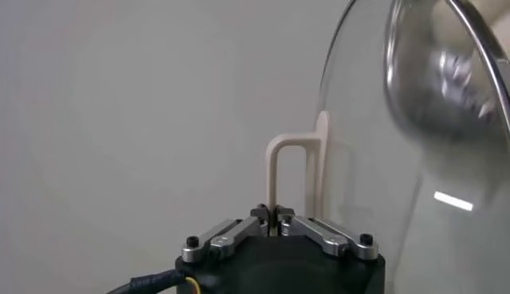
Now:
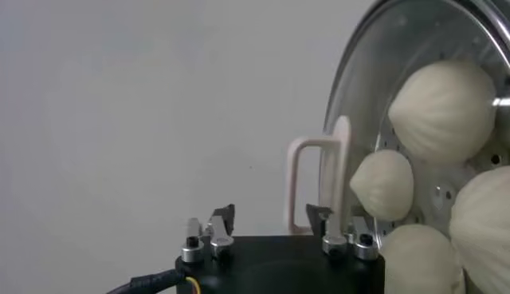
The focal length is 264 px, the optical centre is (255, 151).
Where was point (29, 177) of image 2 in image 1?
[67, 52]
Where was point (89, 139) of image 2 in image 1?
[131, 13]
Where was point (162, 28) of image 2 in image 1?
out of view
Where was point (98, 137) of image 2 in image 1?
[140, 12]
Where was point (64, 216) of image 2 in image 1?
[100, 96]
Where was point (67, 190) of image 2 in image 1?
[104, 68]
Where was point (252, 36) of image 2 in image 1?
out of view
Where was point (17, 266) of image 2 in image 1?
[51, 146]
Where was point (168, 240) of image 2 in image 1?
[202, 129]
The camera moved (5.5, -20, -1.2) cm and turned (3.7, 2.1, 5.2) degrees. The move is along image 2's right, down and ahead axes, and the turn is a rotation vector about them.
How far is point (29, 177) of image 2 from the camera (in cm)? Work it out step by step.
Match in image 1: (67, 52)
Lens distortion: small
Without the rotation = (67, 52) rotated by (-3.7, -2.1, -5.2) degrees = (48, 86)
Shift in y = 86 - 177 = -91 px
Pixels from centre = 86 - 151 = -65 px
Depth = (focal length * move down - pixels from centre * move ahead) / shift = (264 * (-20) - (-65) * (-1.2)) / (-91) = (-5280 - 78) / (-91) = -5358 / (-91) = 58.9 cm
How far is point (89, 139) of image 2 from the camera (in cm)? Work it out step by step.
Match in image 1: (131, 13)
Lens distortion: small
Without the rotation = (131, 13) rotated by (-3.7, -2.1, -5.2) degrees = (112, 44)
Shift in y = 44 - 139 = -95 px
Pixels from centre = 44 - 151 = -107 px
Depth = (focal length * move down - pixels from centre * move ahead) / shift = (264 * (-20) - (-107) * (-1.2)) / (-95) = (-5280 - 128.4) / (-95) = -5408.4 / (-95) = 56.9 cm
